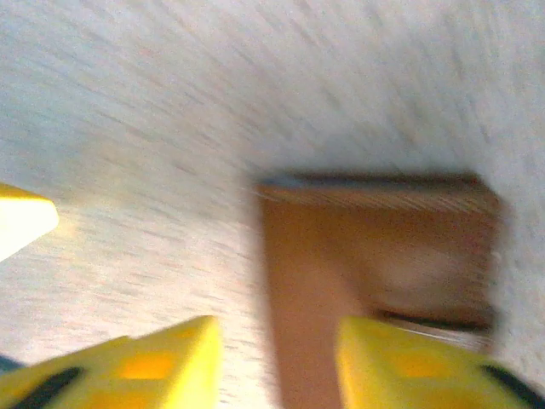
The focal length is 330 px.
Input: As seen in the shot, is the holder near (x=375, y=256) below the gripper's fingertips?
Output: no
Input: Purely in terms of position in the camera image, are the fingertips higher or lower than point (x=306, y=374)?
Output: higher
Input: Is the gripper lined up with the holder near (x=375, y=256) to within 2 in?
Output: yes
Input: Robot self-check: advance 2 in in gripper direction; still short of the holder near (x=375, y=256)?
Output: no
